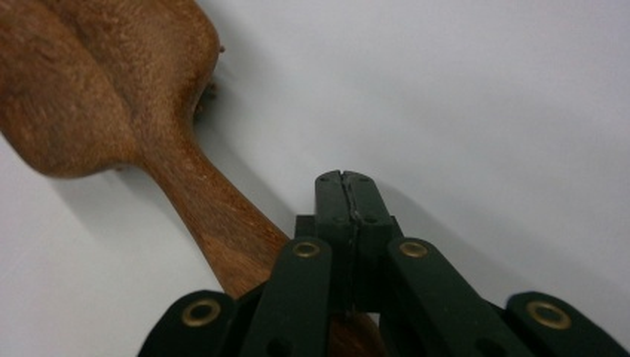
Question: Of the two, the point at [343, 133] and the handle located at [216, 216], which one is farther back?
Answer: the point at [343, 133]

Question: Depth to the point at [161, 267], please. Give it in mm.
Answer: 120 mm

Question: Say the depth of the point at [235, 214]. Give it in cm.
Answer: 8.9 cm

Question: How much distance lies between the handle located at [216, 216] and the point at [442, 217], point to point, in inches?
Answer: 2.8 in

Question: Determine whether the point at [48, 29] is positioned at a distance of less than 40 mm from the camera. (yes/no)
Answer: no

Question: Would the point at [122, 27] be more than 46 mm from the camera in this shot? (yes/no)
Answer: yes

